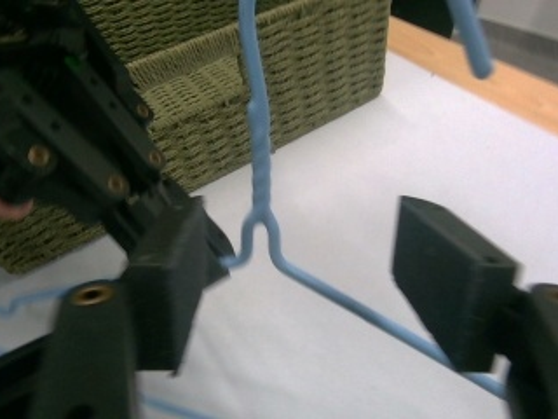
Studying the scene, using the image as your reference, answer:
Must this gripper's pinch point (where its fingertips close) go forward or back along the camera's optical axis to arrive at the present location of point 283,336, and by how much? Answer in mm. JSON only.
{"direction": "forward", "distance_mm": 130}

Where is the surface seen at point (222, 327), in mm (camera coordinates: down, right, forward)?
(78, -38, 249)

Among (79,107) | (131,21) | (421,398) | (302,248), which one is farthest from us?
(131,21)

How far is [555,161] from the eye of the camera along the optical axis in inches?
12.39

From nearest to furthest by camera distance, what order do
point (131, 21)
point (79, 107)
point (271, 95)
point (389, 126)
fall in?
point (79, 107) → point (271, 95) → point (389, 126) → point (131, 21)

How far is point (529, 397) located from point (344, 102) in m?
0.34

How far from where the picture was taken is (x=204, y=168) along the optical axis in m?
0.33

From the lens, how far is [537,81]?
41.2 centimetres

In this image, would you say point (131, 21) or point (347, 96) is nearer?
point (347, 96)

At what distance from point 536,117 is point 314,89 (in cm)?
22.3

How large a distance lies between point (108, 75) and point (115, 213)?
58mm

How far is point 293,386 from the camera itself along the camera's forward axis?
22.2 centimetres

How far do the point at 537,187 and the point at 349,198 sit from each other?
5.67 inches

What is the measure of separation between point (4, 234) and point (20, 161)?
0.681 feet

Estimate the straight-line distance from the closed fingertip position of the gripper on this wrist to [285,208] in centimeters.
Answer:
19.8

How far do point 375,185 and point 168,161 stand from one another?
17.2 centimetres

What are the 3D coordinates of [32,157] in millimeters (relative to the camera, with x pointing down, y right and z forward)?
(-15, -71, 106)

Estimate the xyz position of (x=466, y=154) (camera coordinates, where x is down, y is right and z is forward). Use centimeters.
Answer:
(-4.7, 16.0, 33.0)

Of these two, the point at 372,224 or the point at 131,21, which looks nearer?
the point at 372,224

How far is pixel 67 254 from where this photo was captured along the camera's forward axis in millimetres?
302

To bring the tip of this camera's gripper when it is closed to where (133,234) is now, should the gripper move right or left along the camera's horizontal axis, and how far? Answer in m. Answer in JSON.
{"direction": "left", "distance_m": 0.054}

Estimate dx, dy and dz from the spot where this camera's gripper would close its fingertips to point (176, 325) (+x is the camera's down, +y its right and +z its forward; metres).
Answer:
(0.015, -0.024, -0.043)

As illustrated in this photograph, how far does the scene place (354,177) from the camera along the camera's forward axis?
1.066 ft

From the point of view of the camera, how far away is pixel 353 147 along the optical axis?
0.35 meters

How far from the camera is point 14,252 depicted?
277 millimetres

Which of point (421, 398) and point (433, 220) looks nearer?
point (433, 220)

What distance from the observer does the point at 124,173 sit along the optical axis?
140 millimetres
